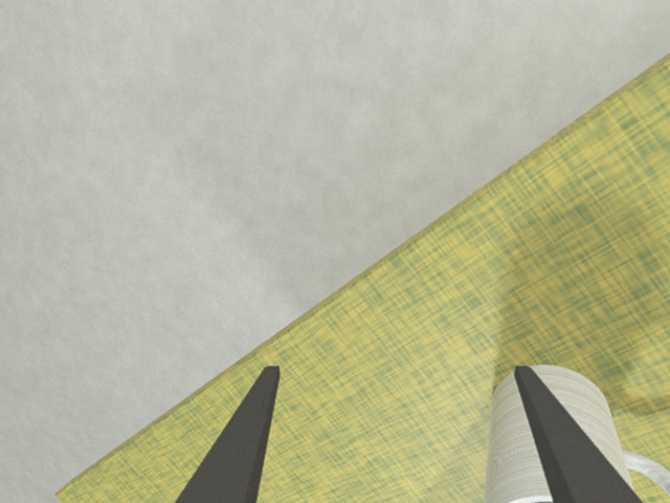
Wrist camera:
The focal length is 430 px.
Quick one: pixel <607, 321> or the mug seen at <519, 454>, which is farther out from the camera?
Pixel <607, 321> sits farther back.
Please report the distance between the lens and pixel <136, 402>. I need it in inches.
Estimated at 76.1 inches.
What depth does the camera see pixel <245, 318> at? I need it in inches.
Around 60.6 inches.
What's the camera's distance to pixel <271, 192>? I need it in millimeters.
Approximately 1334 millimeters.
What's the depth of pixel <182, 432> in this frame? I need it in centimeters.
42.3 centimeters, roughly.
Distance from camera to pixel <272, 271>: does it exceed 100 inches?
No
